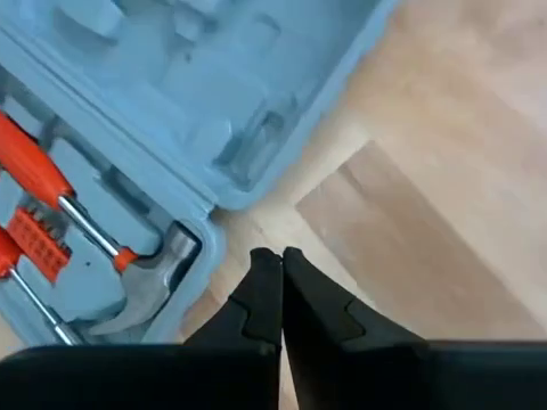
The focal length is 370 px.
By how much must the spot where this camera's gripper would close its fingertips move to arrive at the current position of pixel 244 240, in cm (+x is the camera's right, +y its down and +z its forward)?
(-1.7, -0.2, 6.5)

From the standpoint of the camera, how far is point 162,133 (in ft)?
0.578

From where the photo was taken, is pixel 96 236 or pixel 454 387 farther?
pixel 96 236

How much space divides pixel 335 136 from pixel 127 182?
0.104m

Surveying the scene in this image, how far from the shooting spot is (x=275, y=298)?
0.074 meters

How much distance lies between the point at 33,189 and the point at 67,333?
0.080m

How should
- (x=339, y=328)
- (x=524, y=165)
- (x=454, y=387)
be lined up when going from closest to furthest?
1. (x=454, y=387)
2. (x=339, y=328)
3. (x=524, y=165)

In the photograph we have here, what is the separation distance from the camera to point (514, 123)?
141 mm

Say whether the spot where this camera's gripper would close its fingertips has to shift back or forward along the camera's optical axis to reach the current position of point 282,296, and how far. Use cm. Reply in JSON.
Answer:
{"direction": "back", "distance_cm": 3.4}

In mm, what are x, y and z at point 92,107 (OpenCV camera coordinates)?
(-91, -49, 178)

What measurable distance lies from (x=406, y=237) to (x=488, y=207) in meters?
0.031

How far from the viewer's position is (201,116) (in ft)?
0.562

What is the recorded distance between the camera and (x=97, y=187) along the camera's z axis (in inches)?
7.08

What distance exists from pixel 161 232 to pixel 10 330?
145mm

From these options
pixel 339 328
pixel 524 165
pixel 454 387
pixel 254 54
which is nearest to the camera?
pixel 454 387

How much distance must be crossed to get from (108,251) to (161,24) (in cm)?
11.5

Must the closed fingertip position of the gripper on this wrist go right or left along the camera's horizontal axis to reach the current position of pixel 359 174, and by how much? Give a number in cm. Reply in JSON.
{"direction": "right", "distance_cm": 3.3}

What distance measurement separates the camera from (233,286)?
177 mm

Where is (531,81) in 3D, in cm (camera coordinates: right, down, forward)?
(9.3, -4.5, 13.9)

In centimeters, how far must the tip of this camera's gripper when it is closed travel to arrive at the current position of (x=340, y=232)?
5.8

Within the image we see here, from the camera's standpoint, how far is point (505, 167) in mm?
142

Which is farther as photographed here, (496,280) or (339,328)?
(496,280)

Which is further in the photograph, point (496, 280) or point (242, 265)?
point (242, 265)

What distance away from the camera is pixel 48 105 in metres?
0.189

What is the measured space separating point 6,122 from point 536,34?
255 millimetres

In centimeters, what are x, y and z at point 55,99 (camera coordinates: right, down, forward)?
(-11.4, -5.5, 18.4)

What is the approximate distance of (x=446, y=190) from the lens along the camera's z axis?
14.8cm
